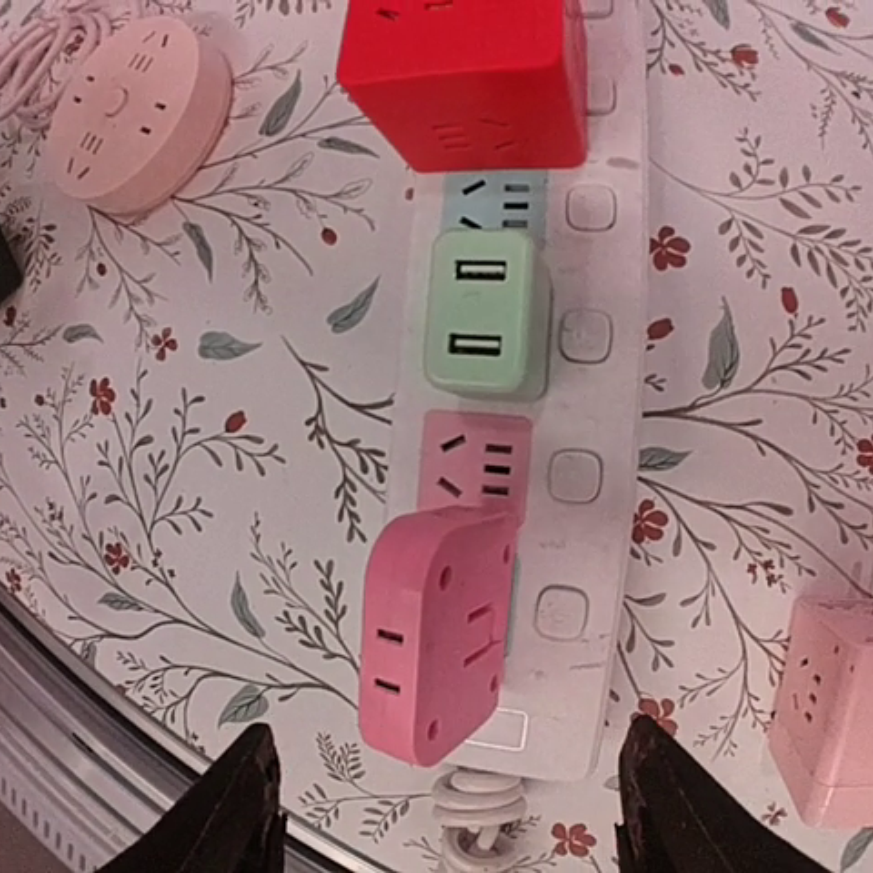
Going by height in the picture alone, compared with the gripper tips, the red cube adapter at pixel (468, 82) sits higher.
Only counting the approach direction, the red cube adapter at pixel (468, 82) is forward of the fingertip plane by 0.098 metres.
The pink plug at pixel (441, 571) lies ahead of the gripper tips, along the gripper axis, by 0.053 metres.
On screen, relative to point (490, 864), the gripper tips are higher.
